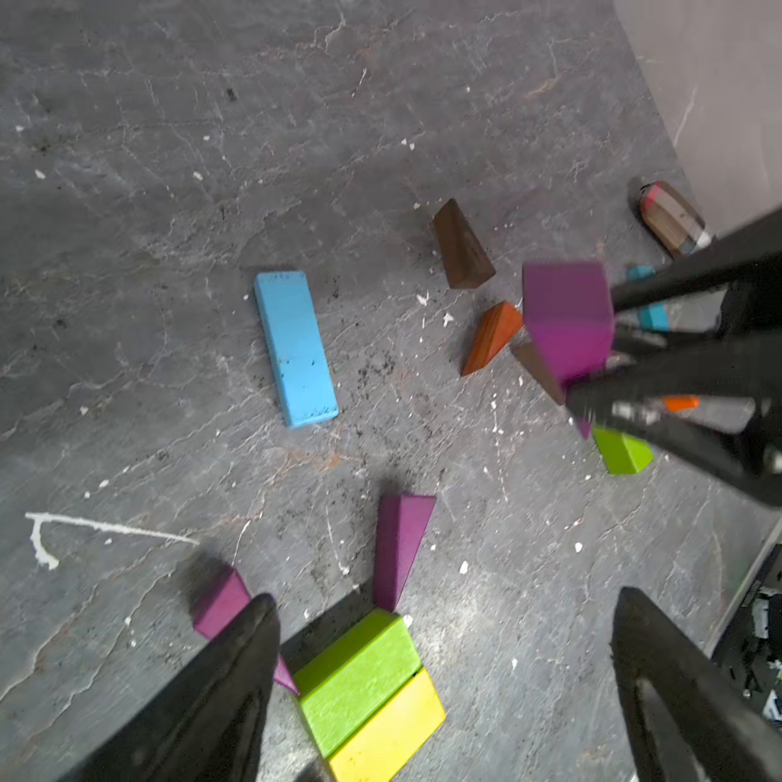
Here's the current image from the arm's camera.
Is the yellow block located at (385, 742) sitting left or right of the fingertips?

It's left for the yellow block located at (385, 742).

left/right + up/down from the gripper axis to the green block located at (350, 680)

Move the gripper 0.047m left and 0.134m down.

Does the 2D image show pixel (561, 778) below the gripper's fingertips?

Yes.

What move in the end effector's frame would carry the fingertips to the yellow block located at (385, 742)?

It's 0.030m left, 0.162m down and 0.053m forward.

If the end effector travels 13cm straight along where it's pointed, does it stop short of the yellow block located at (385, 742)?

no

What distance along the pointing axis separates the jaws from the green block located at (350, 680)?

0.065m in the pointing direction.

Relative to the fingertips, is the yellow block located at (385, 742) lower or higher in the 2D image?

In the 2D image, the yellow block located at (385, 742) appears lower than the fingertips.

